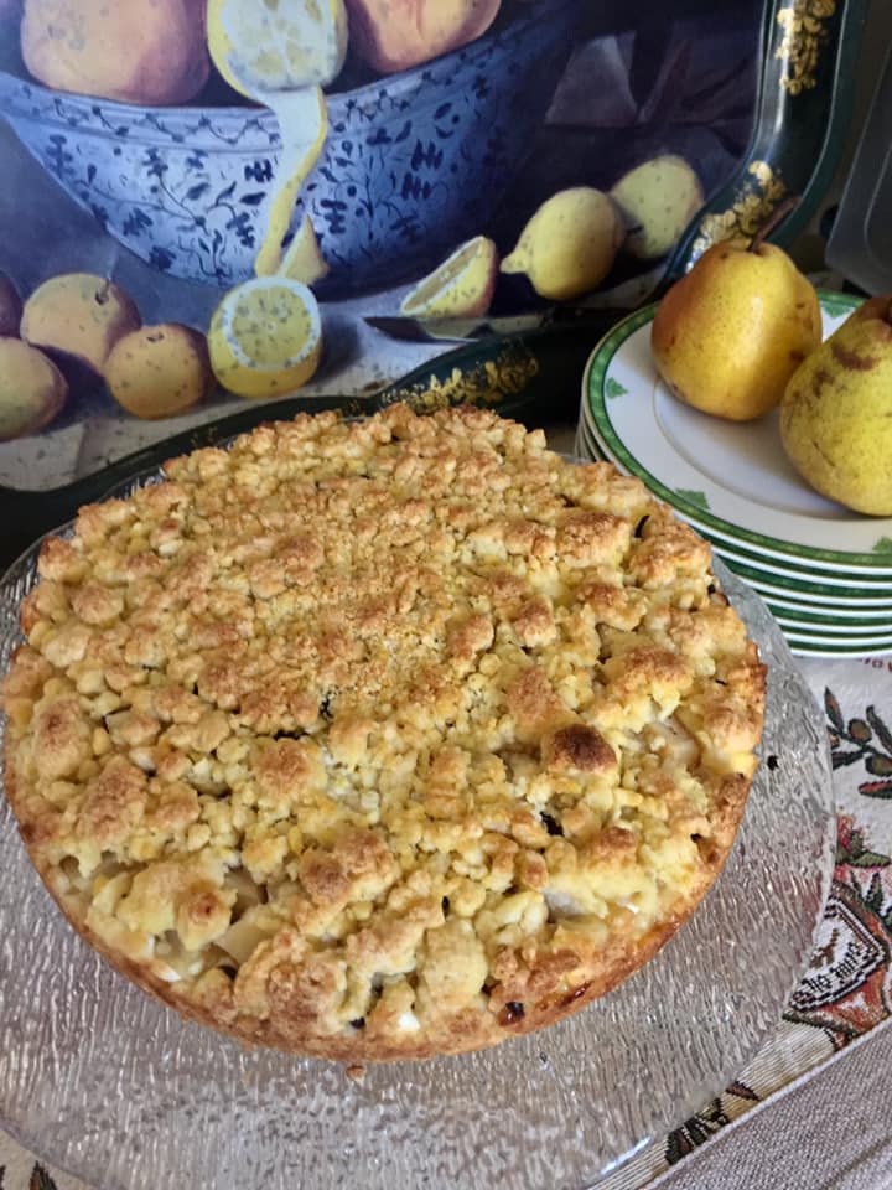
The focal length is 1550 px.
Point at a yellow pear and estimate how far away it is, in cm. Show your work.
Pixel: (736, 330)
Endpoints: (690, 404), (783, 252)
Size in the image = sqrt((783 - 690)^2 + (404 - 252)^2) = 178 px
True size ≈ 7.8 cm
Depth = focal length * true size / size in the image = 1550 * 7.8 / 178 = 67.9 cm
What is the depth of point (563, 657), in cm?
53.9
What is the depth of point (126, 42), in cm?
58.6
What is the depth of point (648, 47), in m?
0.684
